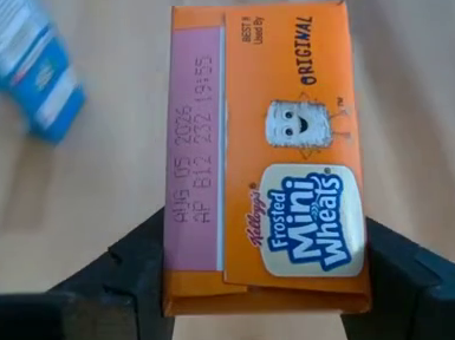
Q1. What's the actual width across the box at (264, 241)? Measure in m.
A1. ~0.041 m.

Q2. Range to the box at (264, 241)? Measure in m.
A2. ~0.077 m.

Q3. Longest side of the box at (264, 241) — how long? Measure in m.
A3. ~0.069 m.

